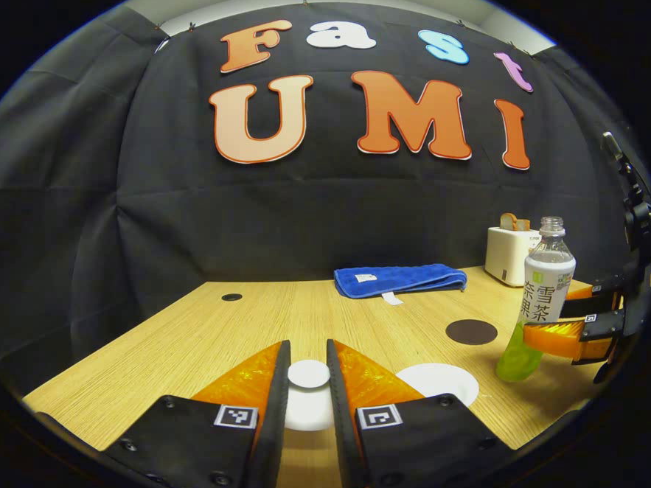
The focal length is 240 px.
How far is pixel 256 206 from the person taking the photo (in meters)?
0.66

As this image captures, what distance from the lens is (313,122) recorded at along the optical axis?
23.75 inches

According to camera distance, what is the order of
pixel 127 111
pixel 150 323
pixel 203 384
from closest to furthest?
pixel 203 384
pixel 150 323
pixel 127 111

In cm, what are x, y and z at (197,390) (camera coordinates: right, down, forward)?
(-15.3, 20.9, 20.7)

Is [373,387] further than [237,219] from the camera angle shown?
No

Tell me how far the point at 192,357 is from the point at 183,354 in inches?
0.81

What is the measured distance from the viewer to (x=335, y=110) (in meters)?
0.59

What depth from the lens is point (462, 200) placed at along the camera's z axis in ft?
2.11

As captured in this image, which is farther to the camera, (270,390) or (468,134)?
(468,134)

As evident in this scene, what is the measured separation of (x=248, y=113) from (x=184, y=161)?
10.36 inches

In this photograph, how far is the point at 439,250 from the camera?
0.70m

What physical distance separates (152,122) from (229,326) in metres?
0.75

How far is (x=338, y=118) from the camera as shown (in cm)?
60.1

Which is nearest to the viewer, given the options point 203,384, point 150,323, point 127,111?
point 203,384

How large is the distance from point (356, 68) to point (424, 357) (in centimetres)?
86.6

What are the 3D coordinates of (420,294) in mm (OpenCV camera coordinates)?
(251, 149, 572)

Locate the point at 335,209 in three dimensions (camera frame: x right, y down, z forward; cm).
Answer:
(2.9, -11.2, 67.5)

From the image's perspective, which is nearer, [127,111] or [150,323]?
[150,323]

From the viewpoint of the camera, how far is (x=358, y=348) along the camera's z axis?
1.144 ft

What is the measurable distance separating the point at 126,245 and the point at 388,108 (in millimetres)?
949

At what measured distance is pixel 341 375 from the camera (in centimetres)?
10.2

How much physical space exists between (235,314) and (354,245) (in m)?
0.41

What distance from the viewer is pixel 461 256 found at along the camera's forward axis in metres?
0.70
